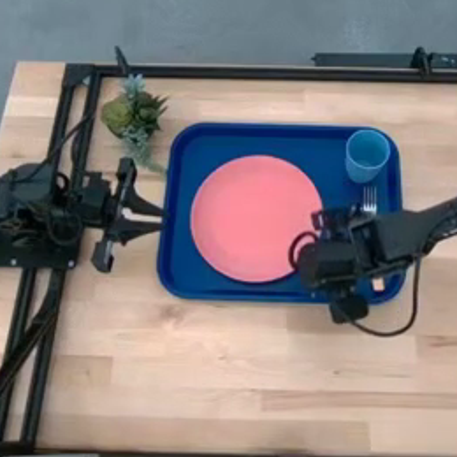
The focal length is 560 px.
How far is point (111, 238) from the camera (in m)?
0.86
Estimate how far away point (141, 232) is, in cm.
88.7
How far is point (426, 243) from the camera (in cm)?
73.7
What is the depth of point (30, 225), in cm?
91.1
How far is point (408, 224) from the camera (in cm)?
74.5
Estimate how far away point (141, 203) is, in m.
0.89
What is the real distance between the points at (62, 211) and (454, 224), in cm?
57.8
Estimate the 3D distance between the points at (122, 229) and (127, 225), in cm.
1.1
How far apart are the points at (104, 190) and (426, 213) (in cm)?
46.1
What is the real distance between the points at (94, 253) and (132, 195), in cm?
10.8
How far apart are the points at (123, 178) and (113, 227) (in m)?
0.09
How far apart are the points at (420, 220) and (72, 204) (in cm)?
52.1
